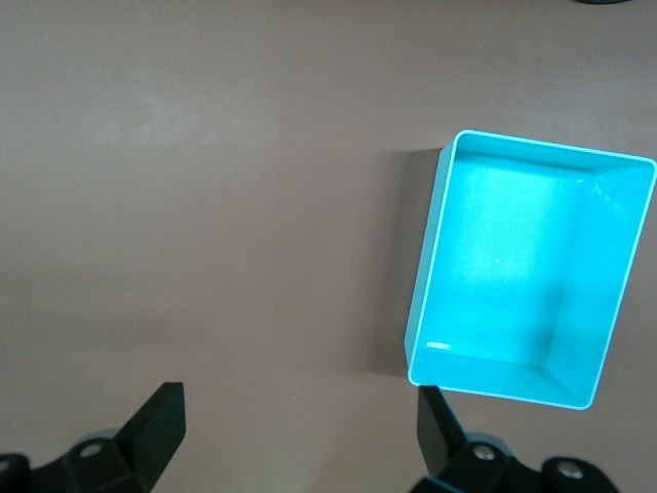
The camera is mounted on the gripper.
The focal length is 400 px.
Input: Need depth of the surface at column 482, row 300 from the camera. Measure in cm.
Output: roughly 58.7 centimetres
Input: How far is the surface at column 46, row 57 away from the surface at column 482, row 300? Measure in cm.
Output: roughly 71.1 centimetres
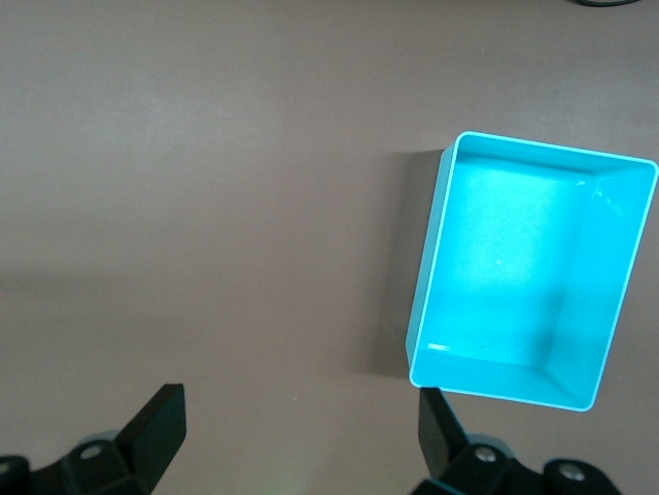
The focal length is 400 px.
Input: Need depth of the surface at column 173, row 55 from the camera. Measure in cm.
Output: roughly 54.6 centimetres
Input: How far is the surface at column 173, row 55 away from the surface at column 35, row 441? Measure in cm.
Output: roughly 64.4 centimetres
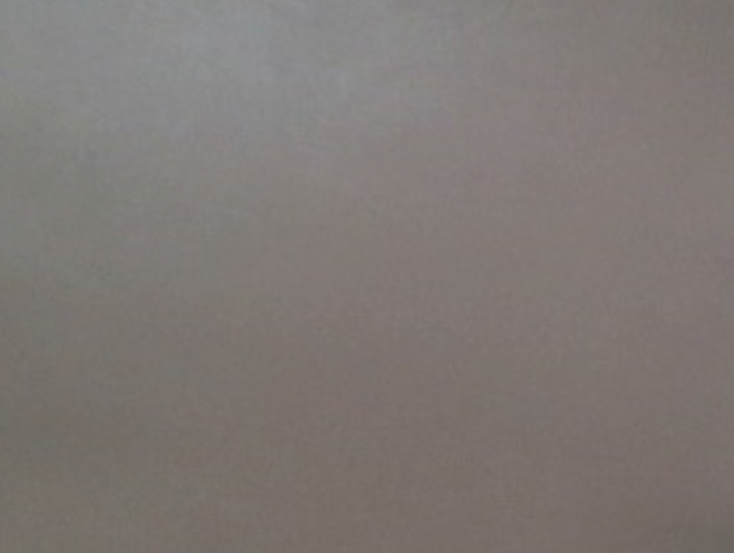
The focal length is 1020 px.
Input: Need depth of the surface at column 703, row 285 from the camera. Measure in cm.
Output: roughly 54.3 centimetres
Input: How far is the surface at column 703, row 285 away from the surface at column 314, row 380? Measure in cm.
Output: roughly 22.6 centimetres
